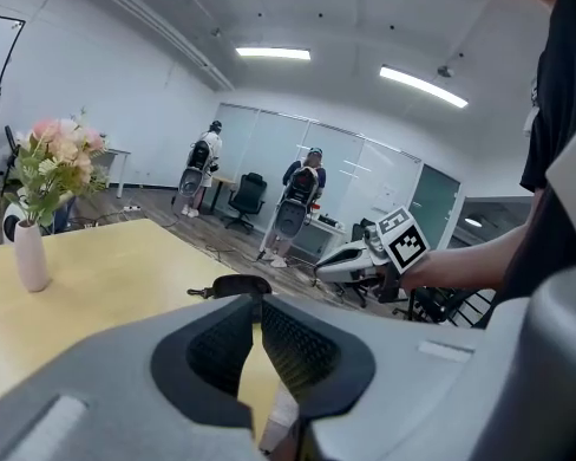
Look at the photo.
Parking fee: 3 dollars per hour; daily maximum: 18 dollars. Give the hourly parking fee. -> The parking fee is 3 dollars per hour.
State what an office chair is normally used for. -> It is normally used for sitting on while working at a desk.
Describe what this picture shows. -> A gripper's dark jaws reach over a light yellow table with a flower vase and a small dark item on it, while people wearing backpack-like gear stand in an office-like room behind and someone at the right holds a device with a black-and-white marker.
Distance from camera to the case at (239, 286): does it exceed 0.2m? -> Yes
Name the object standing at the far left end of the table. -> It is a pale pink vase holding artificial-looking flowers.
